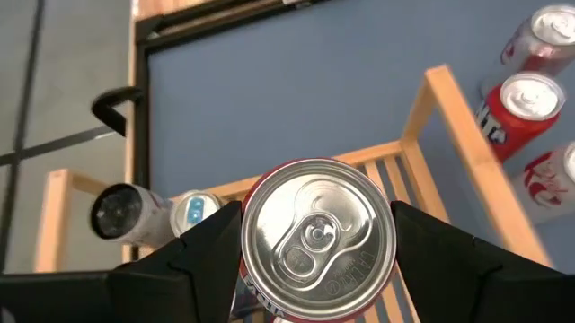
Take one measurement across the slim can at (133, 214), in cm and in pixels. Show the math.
Real size: about 5.3 cm
Edges: (128, 243), (138, 187)
Apparent size = sqrt((138 - 128)^2 + (243 - 187)^2) = 57 px
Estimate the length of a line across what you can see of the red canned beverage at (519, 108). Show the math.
Real size: about 6.6 cm
Edges: (501, 84), (539, 135)
Apparent size = sqrt((539 - 501)^2 + (135 - 84)^2) = 64 px
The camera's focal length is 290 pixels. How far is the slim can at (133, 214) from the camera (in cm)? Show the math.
Distance from the camera = focal length * real size / apparent size = 290 * 5.3 / 57 = 27.0 cm
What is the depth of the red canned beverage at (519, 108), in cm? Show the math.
Distance from the camera = focal length * real size / apparent size = 290 * 6.6 / 64 = 29.9 cm
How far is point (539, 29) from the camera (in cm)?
32.6
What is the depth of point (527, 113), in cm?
29.6
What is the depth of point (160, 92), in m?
0.564
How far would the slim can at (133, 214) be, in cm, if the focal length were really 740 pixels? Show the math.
Distance from the camera = focal length * real size / apparent size = 740 * 5.3 / 57 = 68.8 cm
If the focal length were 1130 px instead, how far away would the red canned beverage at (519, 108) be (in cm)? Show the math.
Distance from the camera = focal length * real size / apparent size = 1130 * 6.6 / 64 = 116.5 cm
